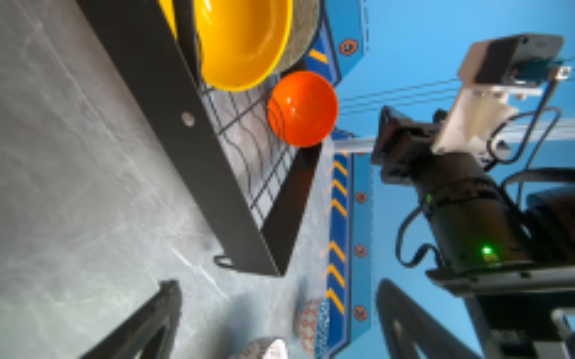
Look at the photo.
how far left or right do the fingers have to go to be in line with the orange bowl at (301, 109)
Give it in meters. right by 0.039
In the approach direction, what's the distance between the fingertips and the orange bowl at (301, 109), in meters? 0.287
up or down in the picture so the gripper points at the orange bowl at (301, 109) up
